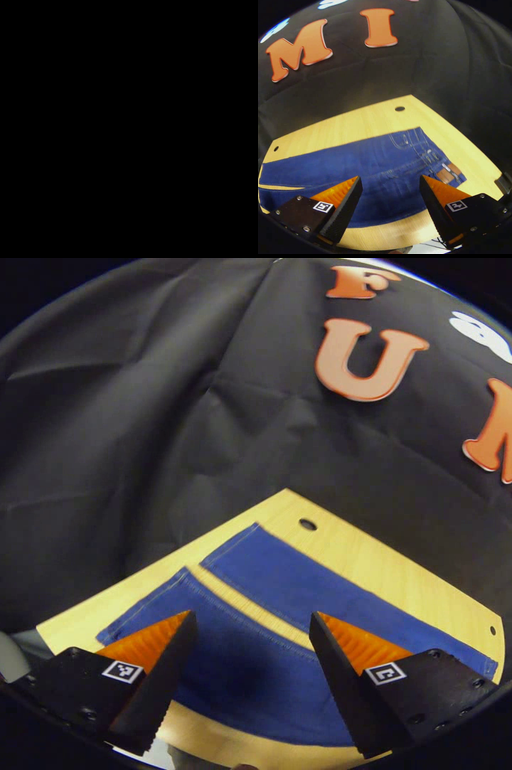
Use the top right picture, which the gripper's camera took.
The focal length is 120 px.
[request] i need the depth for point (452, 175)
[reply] 9.4 inches
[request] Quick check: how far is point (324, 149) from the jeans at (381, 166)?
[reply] 11.3 inches
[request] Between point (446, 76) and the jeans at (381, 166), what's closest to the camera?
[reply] The jeans at (381, 166)
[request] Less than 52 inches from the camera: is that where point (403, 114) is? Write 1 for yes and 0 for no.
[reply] 1
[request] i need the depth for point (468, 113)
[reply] 24.8 inches
